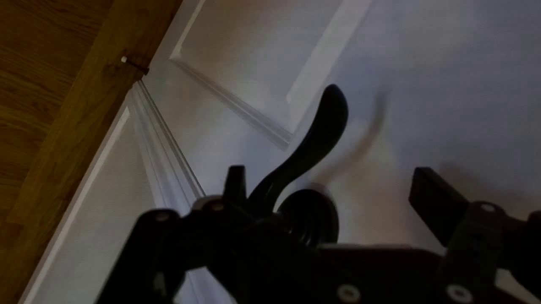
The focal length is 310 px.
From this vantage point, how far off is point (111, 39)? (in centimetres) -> The depth of point (111, 39) is 91.6 cm.
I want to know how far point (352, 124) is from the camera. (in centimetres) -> From the lens, point (352, 124) is about 25.2 cm away.
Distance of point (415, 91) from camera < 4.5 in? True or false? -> False.
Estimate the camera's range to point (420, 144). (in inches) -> Seen from the camera, point (420, 144) lies at a depth of 8.0 in.
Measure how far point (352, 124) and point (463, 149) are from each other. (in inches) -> Going straight from point (352, 124) to point (463, 149) covers 3.4 in.
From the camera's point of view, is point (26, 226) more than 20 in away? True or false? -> True.
